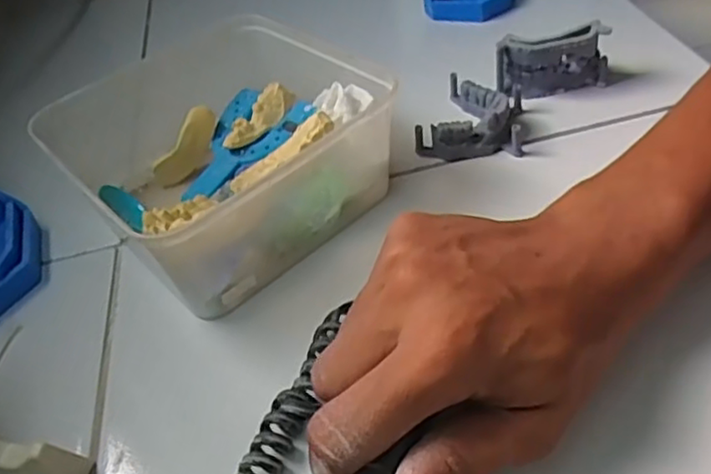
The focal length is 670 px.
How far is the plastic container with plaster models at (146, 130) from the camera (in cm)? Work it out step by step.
Opposite edges: (139, 259), (388, 75)
True span ≈ 17.9 cm
Apparent span = sqrt((388 - 139)^2 + (259 - 75)^2) = 310 px
Distance from the camera = focal length * true span / apparent span = 670 * 17.9 / 310 = 38.7 cm
